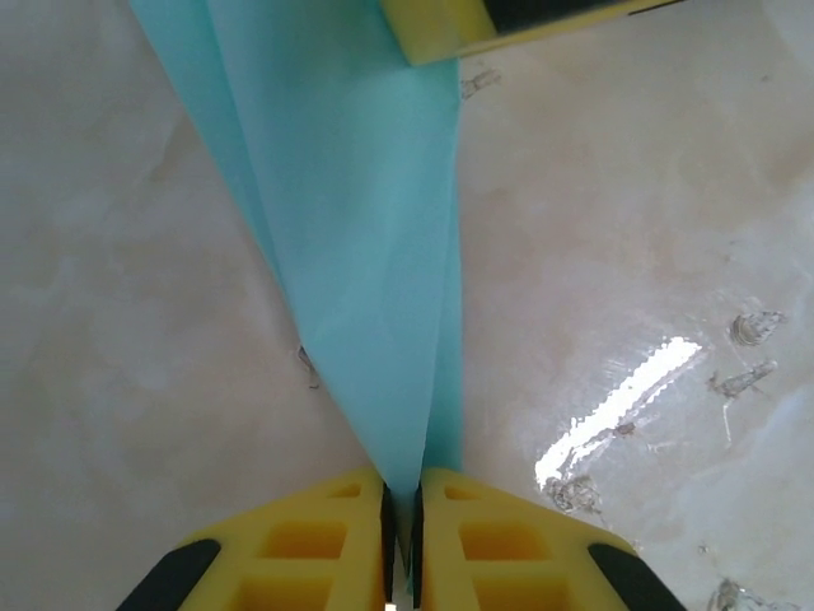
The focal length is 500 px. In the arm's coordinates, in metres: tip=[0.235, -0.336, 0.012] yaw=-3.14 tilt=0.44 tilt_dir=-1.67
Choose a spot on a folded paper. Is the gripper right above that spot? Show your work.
Folded paper: at (356, 229)
Going straight down, the gripper lands at: (403, 492)
Offset right in the picture ≈ -0.009 m
Offset up in the picture ≈ 0.049 m
Picture right, in the arm's axes = (cos(yaw), sin(yaw)) = (cos(-3.14), sin(-3.14)) = (-1.000, -0.002)
Picture up, in the arm's axes = (-sin(yaw), cos(yaw)) = (0.002, -1.000)
Move = offset right * picture right + offset up * picture up = -0.009 * (-1.000, -0.002) + 0.049 * (0.002, -1.000) = (0.009, -0.049) m
Target = tip + move = (0.235, -0.336) + (0.009, -0.049) = (0.244, -0.385) m
Distance to move = sqrt(0.009^2 + (-0.049)^2) = 0.050 m
Lined up (within 0.02 m)? 0.050 >= 0.02, so no
